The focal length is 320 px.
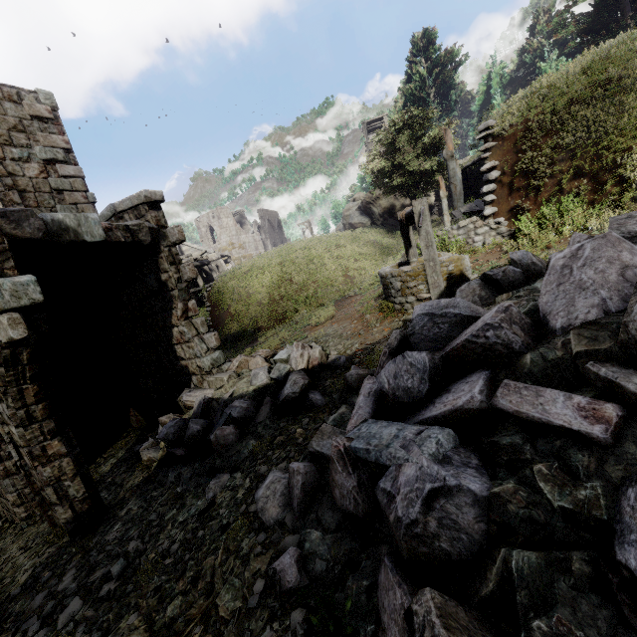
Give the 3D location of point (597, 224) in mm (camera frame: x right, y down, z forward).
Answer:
(5437, -1832, 6203)

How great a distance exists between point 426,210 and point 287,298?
845 cm

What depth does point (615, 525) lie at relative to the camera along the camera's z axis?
1595mm

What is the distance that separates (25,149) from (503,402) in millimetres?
12928

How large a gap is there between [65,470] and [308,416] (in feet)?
12.5

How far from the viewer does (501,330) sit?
2.65m

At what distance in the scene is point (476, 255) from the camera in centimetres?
835

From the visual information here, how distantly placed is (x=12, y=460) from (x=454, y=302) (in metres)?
8.84

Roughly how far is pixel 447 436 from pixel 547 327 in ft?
4.48

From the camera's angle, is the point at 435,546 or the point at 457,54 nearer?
the point at 435,546

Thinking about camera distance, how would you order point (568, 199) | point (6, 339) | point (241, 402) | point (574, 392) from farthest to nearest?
point (568, 199) → point (241, 402) → point (6, 339) → point (574, 392)

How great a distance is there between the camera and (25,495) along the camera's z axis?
661 centimetres

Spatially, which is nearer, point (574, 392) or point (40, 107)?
point (574, 392)

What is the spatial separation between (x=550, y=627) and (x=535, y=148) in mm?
9148

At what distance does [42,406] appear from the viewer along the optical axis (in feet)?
15.3

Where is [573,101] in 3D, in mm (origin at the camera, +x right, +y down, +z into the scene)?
(5652, -4814, 7051)

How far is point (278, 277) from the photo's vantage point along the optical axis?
566 inches

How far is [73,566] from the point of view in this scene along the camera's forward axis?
431 centimetres

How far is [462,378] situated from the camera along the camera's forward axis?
2.92m

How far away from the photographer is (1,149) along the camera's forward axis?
859 centimetres

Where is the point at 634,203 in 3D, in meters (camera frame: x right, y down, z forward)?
(6.14, -2.23, 6.18)

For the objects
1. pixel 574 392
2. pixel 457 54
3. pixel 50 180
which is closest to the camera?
pixel 574 392

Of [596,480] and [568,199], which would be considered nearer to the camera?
[596,480]
